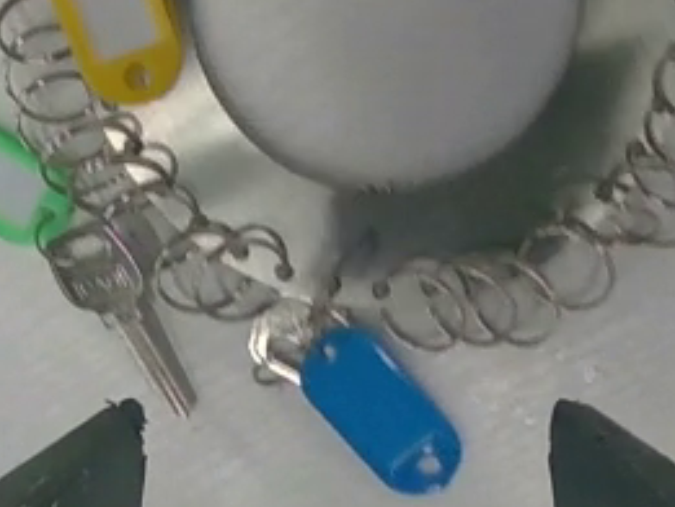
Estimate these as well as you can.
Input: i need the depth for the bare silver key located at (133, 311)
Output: 24.4 cm.
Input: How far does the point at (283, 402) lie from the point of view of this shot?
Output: 24.7 cm.
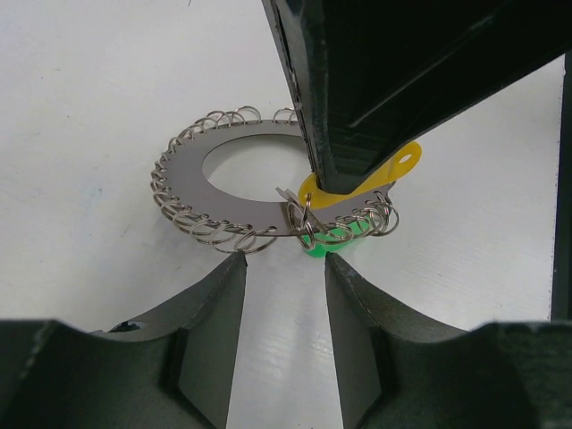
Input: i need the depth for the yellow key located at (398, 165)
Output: 13.1 cm.
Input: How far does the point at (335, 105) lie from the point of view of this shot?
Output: 8.1 cm.
